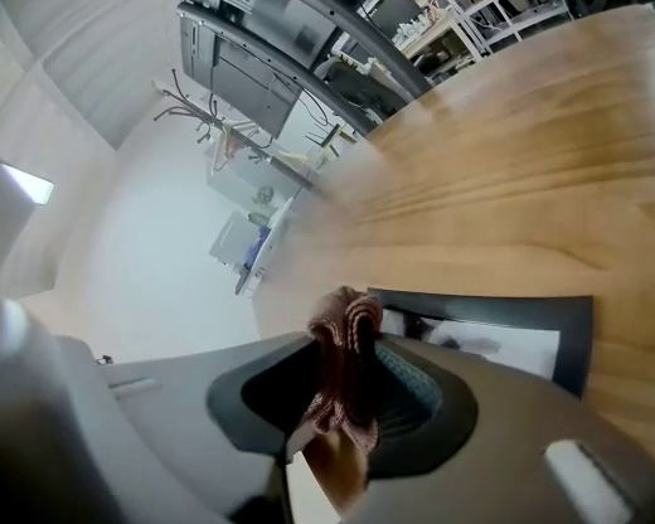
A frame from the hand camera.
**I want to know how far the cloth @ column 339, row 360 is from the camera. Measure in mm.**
About 96mm.

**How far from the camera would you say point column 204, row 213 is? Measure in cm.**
Maybe 177.1cm.

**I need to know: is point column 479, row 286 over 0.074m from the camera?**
yes

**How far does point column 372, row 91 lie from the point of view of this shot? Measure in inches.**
I'd estimate 37.3in.

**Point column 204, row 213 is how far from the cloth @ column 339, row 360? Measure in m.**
The distance is about 2.180m.

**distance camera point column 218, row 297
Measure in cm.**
The camera is 188.7cm from point column 218, row 297.

